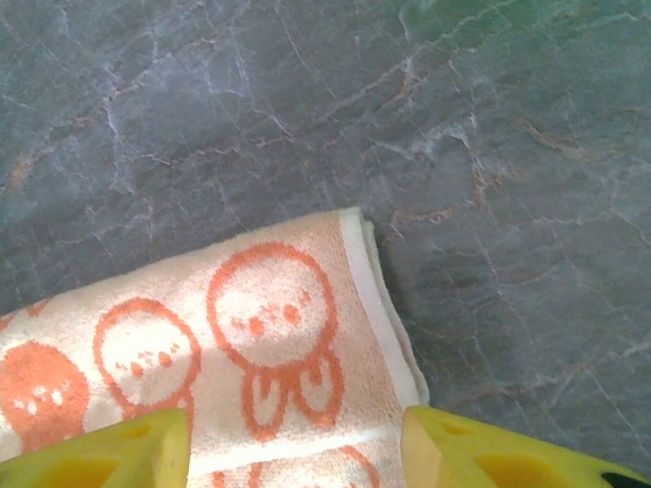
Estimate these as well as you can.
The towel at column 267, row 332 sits 15.9 cm from the camera.
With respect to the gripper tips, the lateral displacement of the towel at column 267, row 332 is 1.0 cm to the left.
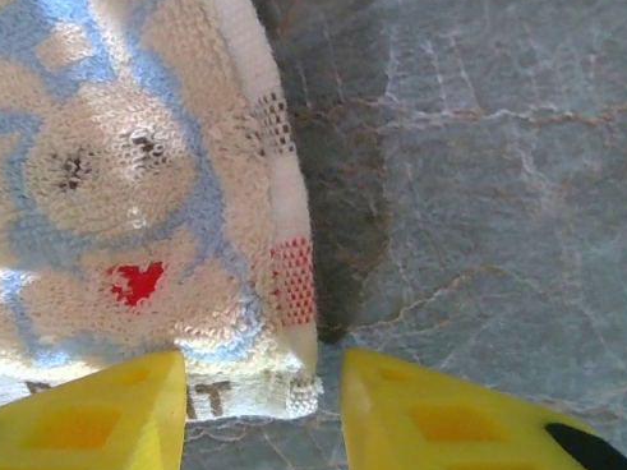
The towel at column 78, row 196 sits 9.0 cm from the camera.
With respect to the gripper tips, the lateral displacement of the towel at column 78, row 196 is 3.3 cm to the left.
